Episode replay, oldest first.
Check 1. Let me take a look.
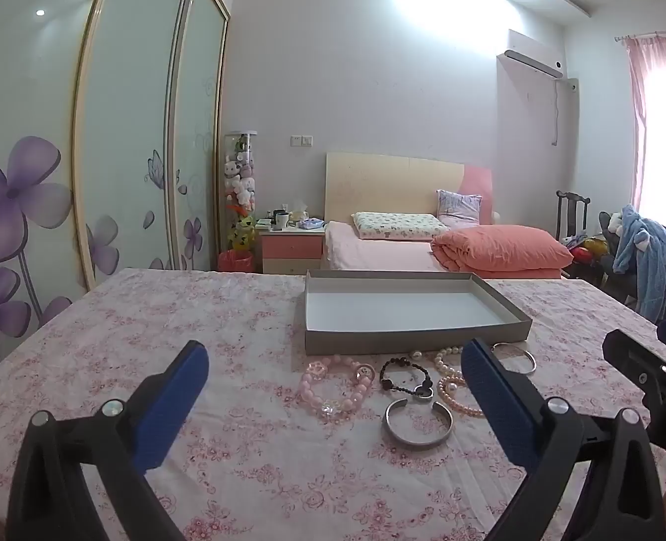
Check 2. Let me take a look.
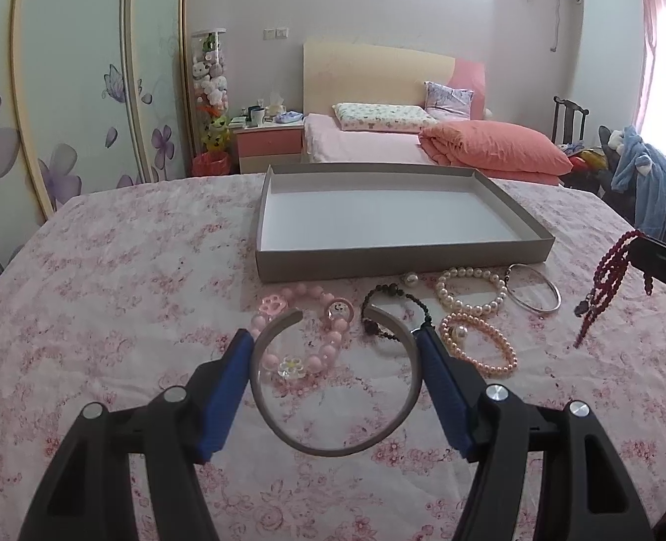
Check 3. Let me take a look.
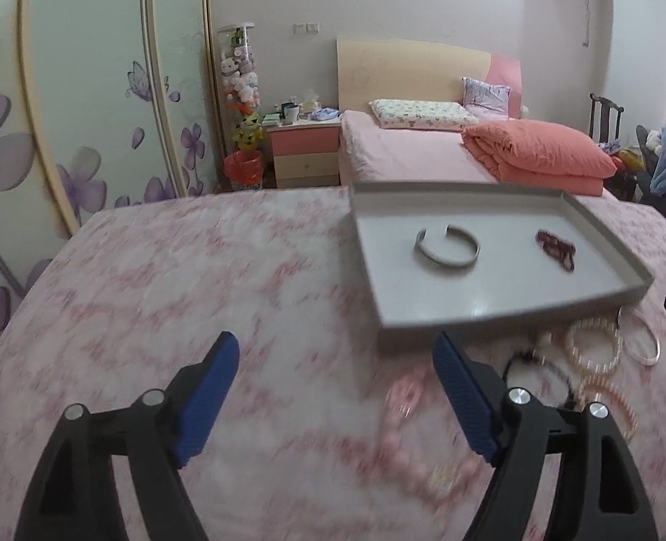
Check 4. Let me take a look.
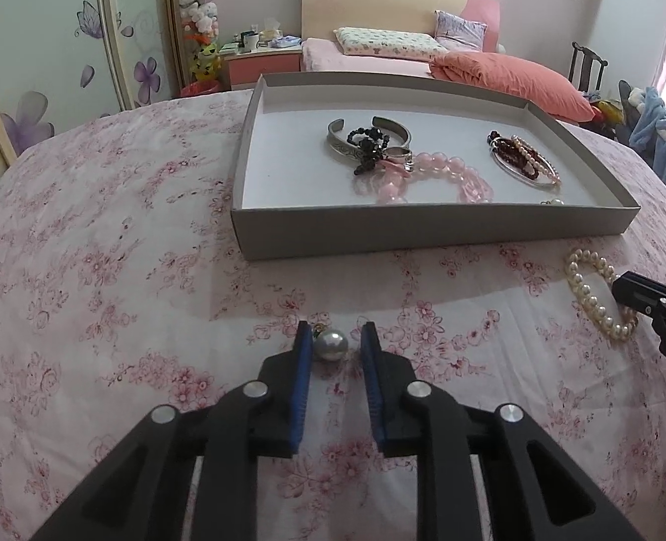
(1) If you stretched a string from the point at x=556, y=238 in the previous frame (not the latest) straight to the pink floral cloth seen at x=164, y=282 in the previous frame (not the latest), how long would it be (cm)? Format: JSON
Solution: {"answer_cm": 43.0}
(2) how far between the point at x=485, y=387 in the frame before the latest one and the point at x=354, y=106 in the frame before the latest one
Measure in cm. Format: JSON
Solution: {"answer_cm": 220.6}
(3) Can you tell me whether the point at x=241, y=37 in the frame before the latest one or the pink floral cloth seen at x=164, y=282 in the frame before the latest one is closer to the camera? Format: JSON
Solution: {"answer": "pink floral cloth seen at x=164, y=282 in the frame before the latest one"}
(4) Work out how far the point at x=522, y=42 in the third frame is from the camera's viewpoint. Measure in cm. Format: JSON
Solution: {"answer_cm": 159.2}
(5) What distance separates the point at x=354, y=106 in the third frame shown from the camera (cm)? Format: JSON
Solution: {"answer_cm": 193.1}
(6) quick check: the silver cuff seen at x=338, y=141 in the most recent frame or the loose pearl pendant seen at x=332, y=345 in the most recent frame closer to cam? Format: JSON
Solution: {"answer": "loose pearl pendant"}
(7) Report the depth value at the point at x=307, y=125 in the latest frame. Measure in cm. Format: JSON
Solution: {"answer_cm": 24.2}
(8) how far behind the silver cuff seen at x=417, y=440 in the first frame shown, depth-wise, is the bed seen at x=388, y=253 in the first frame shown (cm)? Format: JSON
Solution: {"answer_cm": 155.6}
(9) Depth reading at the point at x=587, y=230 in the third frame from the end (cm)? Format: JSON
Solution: {"answer_cm": 37.8}
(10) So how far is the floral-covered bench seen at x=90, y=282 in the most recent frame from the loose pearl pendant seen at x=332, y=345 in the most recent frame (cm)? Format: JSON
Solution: {"answer_cm": 14.6}
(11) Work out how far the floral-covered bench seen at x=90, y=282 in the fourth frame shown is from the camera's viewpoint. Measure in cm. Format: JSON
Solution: {"answer_cm": 13.8}
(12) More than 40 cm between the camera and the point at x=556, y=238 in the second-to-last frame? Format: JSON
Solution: {"answer": false}
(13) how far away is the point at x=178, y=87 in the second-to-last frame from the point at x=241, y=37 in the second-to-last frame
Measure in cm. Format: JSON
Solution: {"answer_cm": 60.2}
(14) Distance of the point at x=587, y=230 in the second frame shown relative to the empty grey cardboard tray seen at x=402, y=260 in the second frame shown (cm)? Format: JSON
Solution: {"answer_cm": 38.8}
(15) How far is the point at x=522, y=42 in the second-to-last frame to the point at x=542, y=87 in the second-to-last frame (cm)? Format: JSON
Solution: {"answer_cm": 45.2}
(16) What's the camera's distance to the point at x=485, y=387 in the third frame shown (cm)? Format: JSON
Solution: {"answer_cm": 7.5}
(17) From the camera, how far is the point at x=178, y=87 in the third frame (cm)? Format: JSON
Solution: {"answer_cm": 126.7}
